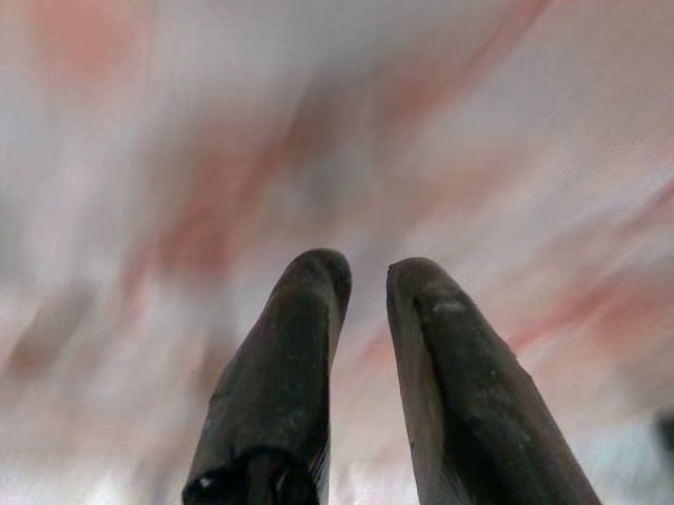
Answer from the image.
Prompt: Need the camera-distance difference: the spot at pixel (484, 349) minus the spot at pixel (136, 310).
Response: -0.086 m.

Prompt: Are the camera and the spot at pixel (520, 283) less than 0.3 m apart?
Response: Yes.

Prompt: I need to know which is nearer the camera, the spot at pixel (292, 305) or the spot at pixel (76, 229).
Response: The spot at pixel (292, 305).

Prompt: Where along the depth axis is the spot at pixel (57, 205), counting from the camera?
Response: 0.101 m.

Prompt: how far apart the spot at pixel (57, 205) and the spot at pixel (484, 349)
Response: 0.100 m.

